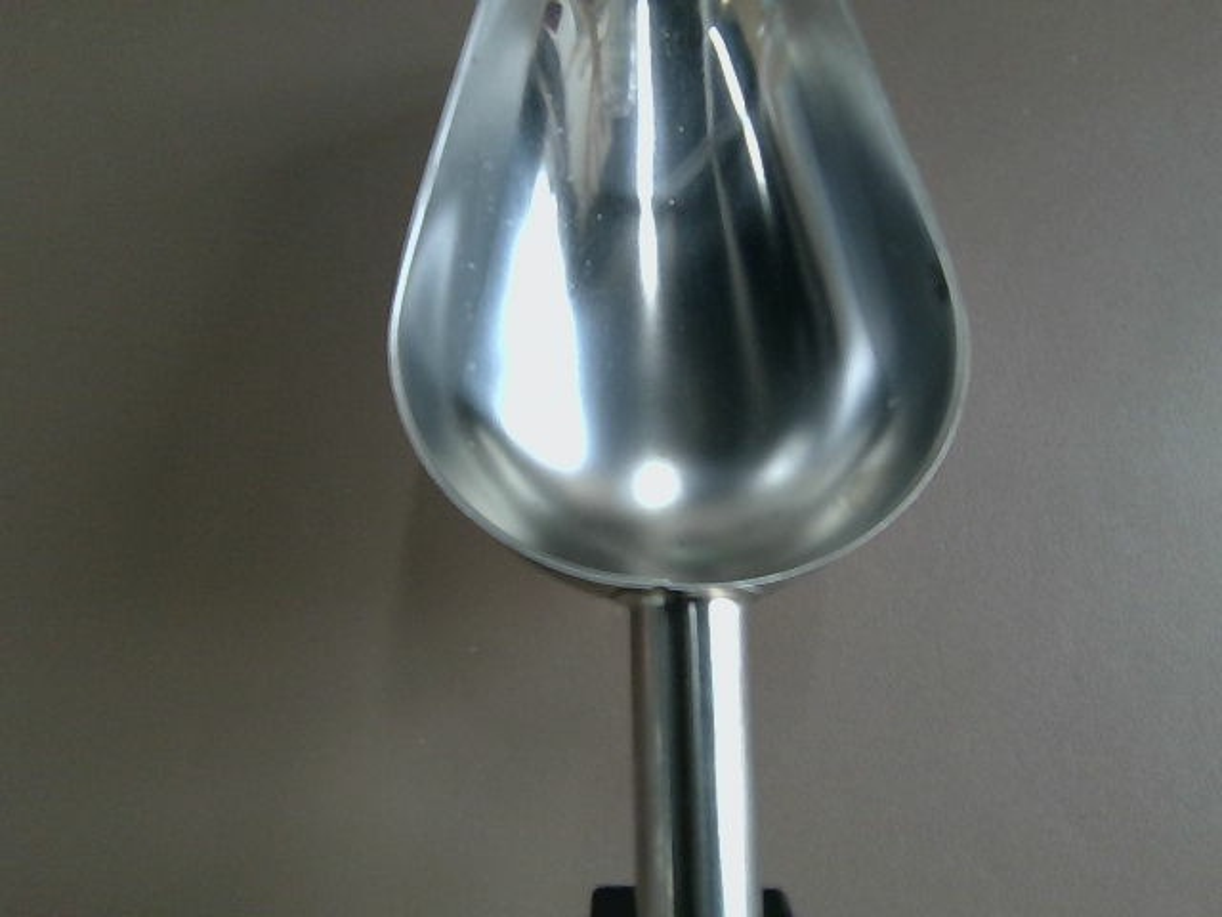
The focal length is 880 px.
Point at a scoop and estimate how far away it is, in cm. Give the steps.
Position in the image: (680, 333)
Edge pixels: (421, 458), (940, 458)
Size in the image = 940 - 421 = 519 px
Physical size ≈ 8.6 cm
Distance from the camera = focal length * physical size / size in the image = 880 * 8.6 / 519 = 14.6 cm
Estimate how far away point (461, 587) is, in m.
0.21
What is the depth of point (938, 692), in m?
0.20
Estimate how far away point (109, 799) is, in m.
0.20
